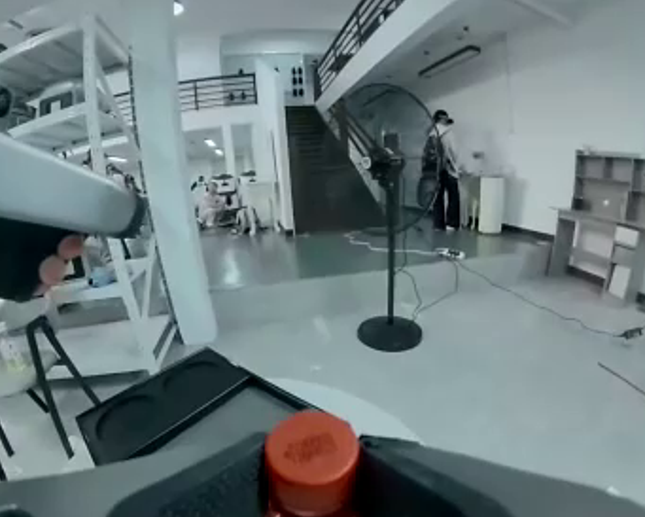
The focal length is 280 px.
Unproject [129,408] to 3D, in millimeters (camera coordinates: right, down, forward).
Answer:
(-228, 172, 267)

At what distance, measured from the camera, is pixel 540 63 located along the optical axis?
2.489 meters

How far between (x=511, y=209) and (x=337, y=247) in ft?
7.755

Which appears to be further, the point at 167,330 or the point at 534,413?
the point at 167,330

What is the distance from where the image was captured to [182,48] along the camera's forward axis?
19.230 ft

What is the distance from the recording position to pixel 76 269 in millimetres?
1265

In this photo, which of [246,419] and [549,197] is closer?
[246,419]

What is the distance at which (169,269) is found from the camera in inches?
66.14

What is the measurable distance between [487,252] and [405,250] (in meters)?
0.786

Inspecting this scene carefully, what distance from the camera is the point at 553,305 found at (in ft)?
6.461

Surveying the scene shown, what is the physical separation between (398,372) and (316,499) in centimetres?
151.6

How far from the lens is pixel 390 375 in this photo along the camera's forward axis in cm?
140.7

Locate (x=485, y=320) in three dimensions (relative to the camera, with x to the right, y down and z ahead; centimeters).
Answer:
(117.4, 42.8, 186.6)

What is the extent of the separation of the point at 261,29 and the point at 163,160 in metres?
6.785

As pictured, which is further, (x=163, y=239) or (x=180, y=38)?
(x=180, y=38)

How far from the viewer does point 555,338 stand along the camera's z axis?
1551mm

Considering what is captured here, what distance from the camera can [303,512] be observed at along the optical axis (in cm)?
7.2

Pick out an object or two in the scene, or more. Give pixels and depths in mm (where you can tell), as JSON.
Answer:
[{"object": "small bottle", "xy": [313, 506], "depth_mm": 71}, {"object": "floor fan", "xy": [392, 165], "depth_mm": 1462}, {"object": "table", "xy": [356, 419]}, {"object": "black tray", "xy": [190, 404], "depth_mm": 279}]
